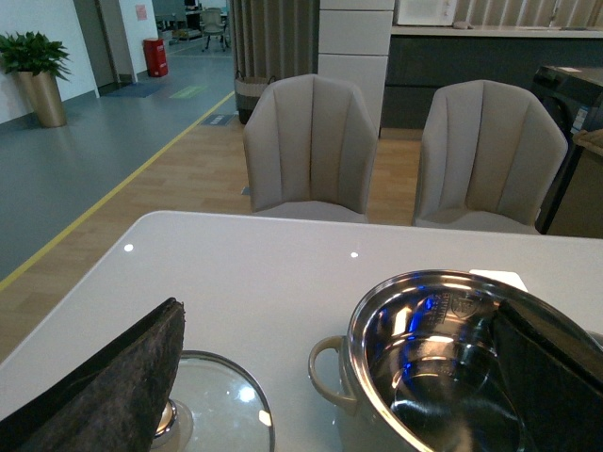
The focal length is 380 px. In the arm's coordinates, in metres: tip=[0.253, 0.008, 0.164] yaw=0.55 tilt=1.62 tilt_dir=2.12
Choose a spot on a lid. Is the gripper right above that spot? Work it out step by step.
Lid: at (226, 395)
Going straight down, the gripper lands: below the image
Error right in the image ≈ -0.092 m
Error up in the image ≈ 0.239 m
Image right, in the arm's axes = (cos(yaw), sin(yaw)) = (cos(0.55), sin(0.55)) = (0.853, 0.523)
Image up, in the arm's axes = (-sin(yaw), cos(yaw)) = (-0.523, 0.853)
Move = error right × image right + error up × image up = -0.092 × (0.853, 0.523) + 0.239 × (-0.523, 0.853) = (-0.203, 0.156) m
New position = tip + move = (0.253, 0.008) + (-0.203, 0.156) = (0.050, 0.164) m
Length of the move = √((-0.203)² + 0.156²) = 0.256 m
Lined up (within 0.02 m)? 0.256 ≥ 0.02, so no
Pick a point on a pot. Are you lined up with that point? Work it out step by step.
Pot: at (363, 330)
Going straight down, the gripper lands: below the image
Error right in the image ≈ 0.058 m
Error up in the image ≈ 0.204 m
Image right, in the arm's axes = (cos(yaw), sin(yaw)) = (cos(0.55), sin(0.55)) = (0.853, 0.523)
Image up, in the arm's axes = (-sin(yaw), cos(yaw)) = (-0.523, 0.853)
Move = error right × image right + error up × image up = 0.058 × (0.853, 0.523) + 0.204 × (-0.523, 0.853) = (-0.057, 0.204) m
New position = tip + move = (0.253, 0.008) + (-0.057, 0.204) = (0.196, 0.212) m
Length of the move = √((-0.057)² + 0.204²) = 0.212 m
Lined up (within 0.02 m)? 0.212 ≥ 0.02, so no
